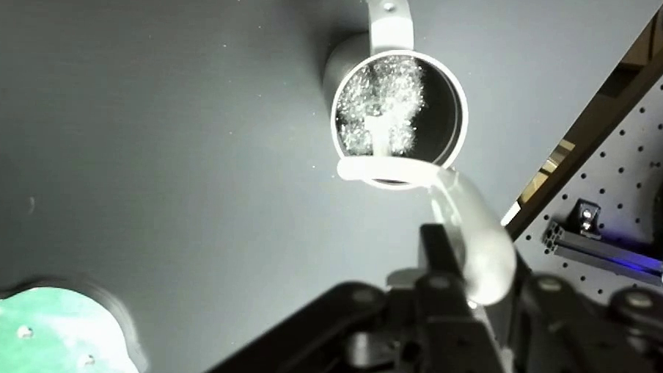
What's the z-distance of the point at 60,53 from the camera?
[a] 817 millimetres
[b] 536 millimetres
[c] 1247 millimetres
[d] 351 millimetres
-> [b]
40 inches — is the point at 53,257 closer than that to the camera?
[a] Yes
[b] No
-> [a]
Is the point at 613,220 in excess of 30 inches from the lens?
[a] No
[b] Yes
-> [a]
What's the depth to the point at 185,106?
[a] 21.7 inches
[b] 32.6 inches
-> [a]
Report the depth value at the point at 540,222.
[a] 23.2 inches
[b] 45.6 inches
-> [a]
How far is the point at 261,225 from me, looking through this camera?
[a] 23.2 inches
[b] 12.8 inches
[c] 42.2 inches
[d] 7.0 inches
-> [a]
